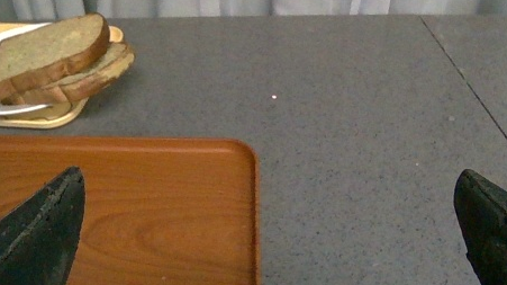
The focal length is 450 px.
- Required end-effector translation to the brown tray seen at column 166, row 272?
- 0.059 metres to the left; 0.228 metres down; 0.147 metres forward
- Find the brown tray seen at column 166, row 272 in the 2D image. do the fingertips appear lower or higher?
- higher
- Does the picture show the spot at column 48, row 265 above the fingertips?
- no
